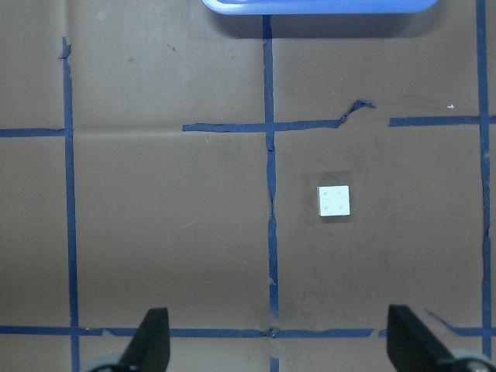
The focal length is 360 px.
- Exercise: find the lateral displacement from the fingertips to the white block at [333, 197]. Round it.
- Right by 3 inches.
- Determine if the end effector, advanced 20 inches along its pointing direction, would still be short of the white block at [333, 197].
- Nope.
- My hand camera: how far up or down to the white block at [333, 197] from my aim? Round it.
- Up by 1 inch.
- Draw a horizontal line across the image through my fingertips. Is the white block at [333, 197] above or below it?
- The white block at [333, 197] appears above the fingertips in the image.
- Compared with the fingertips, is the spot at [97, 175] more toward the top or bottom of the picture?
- The spot at [97, 175] is closer to the top edge than the fingertips.
